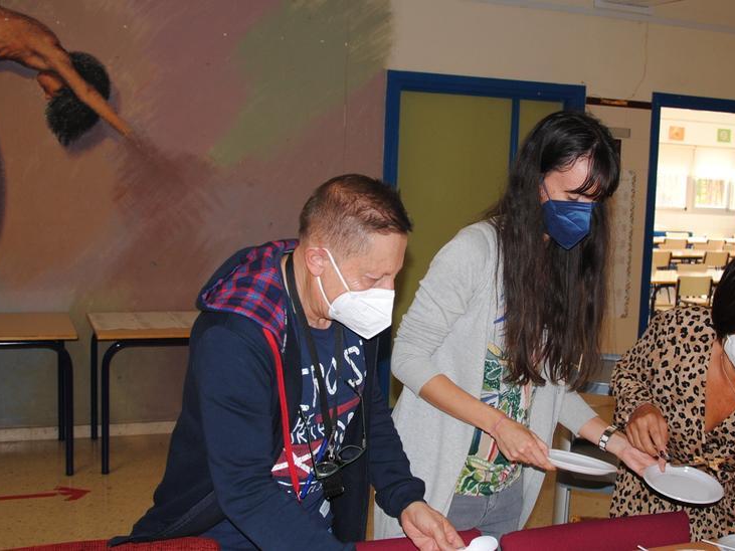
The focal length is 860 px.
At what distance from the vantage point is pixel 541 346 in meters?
2.05

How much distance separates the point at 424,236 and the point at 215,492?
453cm

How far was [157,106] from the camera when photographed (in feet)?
17.0

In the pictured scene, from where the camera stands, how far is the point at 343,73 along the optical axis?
17.9ft

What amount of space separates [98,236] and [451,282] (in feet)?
12.0

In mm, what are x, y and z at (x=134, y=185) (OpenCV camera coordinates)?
(-1369, -530, 5175)

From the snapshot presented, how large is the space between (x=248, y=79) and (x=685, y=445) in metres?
3.89

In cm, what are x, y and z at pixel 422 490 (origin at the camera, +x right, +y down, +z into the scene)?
(12, 45, 182)

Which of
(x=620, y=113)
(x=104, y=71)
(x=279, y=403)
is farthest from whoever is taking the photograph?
(x=620, y=113)

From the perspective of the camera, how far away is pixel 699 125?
962 centimetres

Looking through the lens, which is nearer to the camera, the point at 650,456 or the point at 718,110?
the point at 650,456

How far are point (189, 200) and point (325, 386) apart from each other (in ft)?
12.5

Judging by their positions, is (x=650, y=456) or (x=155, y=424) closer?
(x=650, y=456)

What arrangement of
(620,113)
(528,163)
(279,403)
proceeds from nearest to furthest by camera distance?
(279,403) < (528,163) < (620,113)

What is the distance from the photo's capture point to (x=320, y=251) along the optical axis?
1572 millimetres

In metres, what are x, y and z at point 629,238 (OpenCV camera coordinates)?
(1.94, -0.27, 6.25)

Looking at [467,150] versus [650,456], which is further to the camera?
[467,150]

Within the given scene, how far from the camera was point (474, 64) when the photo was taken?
5.70 metres

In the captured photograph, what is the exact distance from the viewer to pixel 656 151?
6.24 m

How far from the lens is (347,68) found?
545cm

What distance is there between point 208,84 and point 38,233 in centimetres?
131

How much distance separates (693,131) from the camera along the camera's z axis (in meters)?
9.64

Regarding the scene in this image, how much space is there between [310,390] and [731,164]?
947 centimetres
